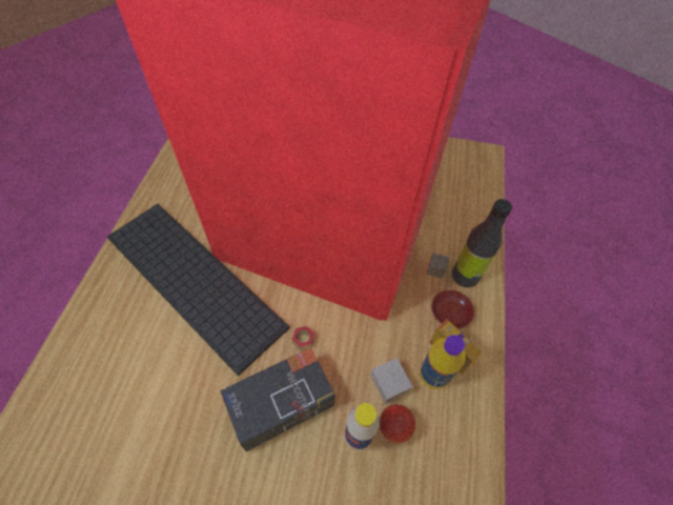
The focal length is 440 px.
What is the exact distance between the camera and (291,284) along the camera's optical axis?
35.10 inches

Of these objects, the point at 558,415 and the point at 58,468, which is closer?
the point at 58,468

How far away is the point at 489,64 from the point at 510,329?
64.03 inches

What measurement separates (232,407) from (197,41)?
52.6 cm

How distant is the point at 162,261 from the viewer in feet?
2.992

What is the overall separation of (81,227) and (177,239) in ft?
3.667

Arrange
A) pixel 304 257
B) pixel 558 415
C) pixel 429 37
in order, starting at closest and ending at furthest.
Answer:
pixel 429 37
pixel 304 257
pixel 558 415

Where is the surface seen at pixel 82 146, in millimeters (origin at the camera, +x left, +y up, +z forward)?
(1185, 493, 2056)

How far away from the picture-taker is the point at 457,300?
88.9cm

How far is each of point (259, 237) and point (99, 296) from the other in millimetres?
366

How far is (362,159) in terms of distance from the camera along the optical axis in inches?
21.15

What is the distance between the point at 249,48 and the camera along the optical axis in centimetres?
47.1

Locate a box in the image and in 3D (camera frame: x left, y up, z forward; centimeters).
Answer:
(278, 399), at (9.4, -23.6, 71.0)

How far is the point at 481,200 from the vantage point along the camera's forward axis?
1.044m

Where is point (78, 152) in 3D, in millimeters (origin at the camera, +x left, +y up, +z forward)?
(1193, 464, 2037)

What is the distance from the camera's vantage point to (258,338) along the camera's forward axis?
0.823m

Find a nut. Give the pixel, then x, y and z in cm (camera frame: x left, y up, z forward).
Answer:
(299, 334), at (7.1, -15.5, 83.7)

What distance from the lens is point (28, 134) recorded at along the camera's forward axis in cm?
209.2

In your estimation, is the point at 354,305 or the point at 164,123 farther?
the point at 354,305

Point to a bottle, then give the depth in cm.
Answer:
[443,362], 70.5 cm
